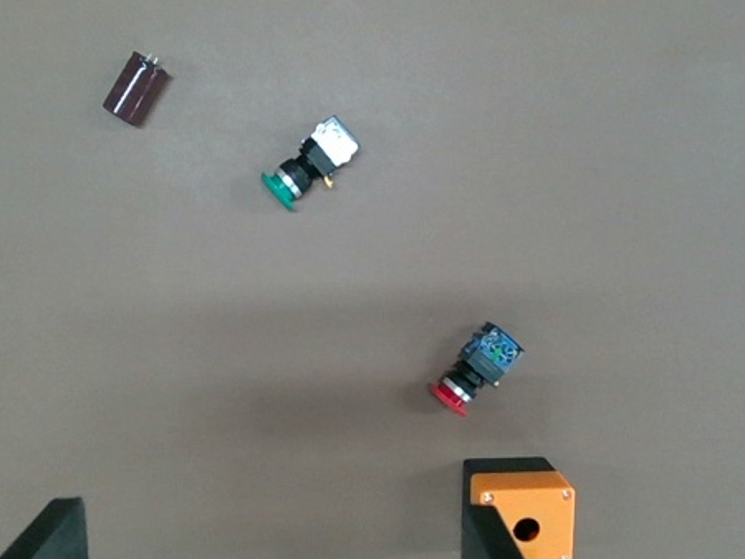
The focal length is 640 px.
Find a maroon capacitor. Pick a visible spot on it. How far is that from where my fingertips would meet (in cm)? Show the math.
Where the fingertips would meet: at (279, 516), depth ≈ 16.4 cm
Maroon capacitor: at (131, 98), depth ≈ 50.4 cm
Ahead = object depth − fingertip depth = 50.4 − 16.4 = 34.0 cm
Right of the fingertips ≈ -13.9 cm
Down from the fingertips ≈ -20.6 cm
Total distance = √(ahead² + right² + down²) = √(34.0² + (-13.9)² + (-20.6)²) = 42.1 cm
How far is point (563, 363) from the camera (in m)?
0.56
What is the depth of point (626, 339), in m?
0.56
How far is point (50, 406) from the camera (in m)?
0.56
